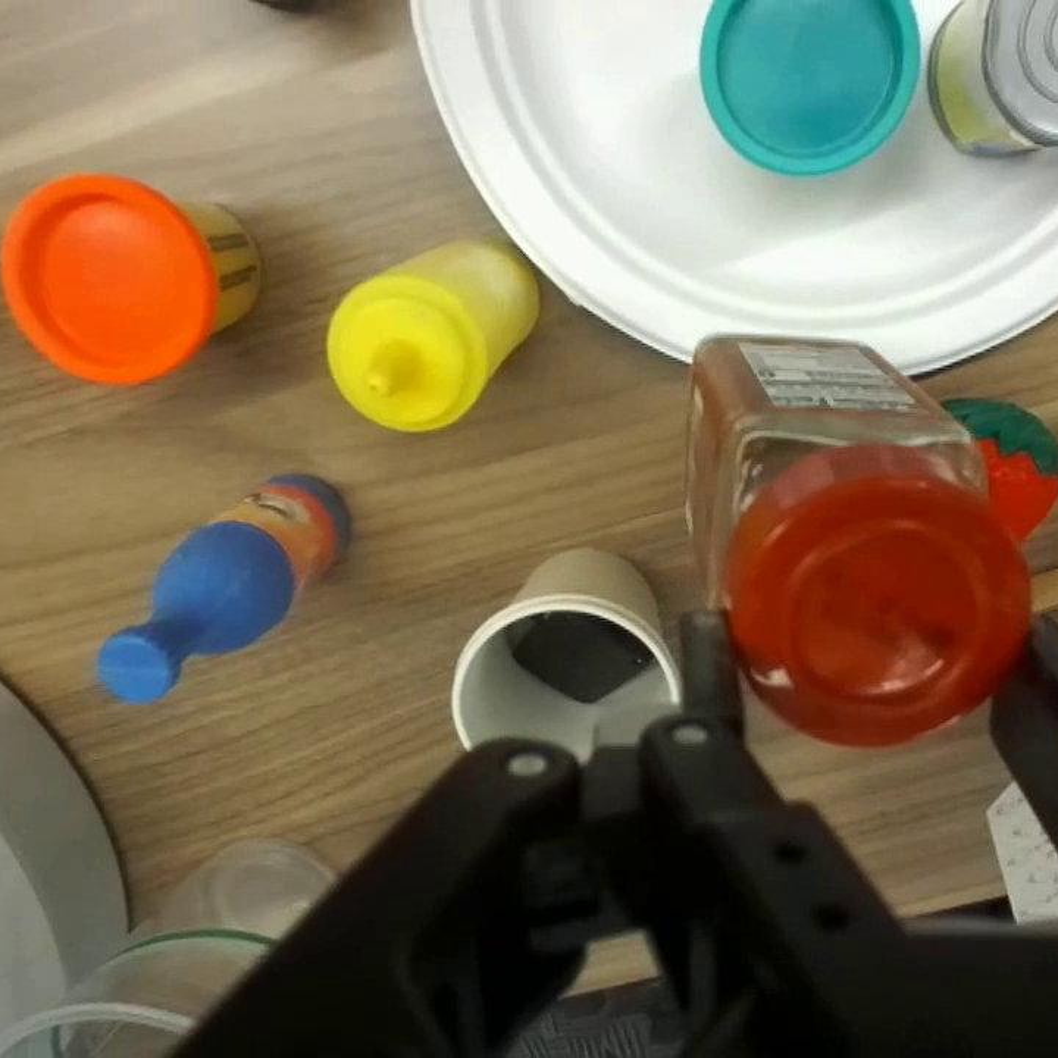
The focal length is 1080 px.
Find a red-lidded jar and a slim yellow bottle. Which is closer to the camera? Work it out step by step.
Red-lidded jar: at (863, 567), depth: about 14.9 cm
Slim yellow bottle: at (431, 321), depth: about 23.0 cm
Comparison: 14.9 < 23.0
Answer: red-lidded jar
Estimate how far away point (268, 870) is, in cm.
37.7
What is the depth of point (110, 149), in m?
0.309
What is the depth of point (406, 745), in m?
0.369
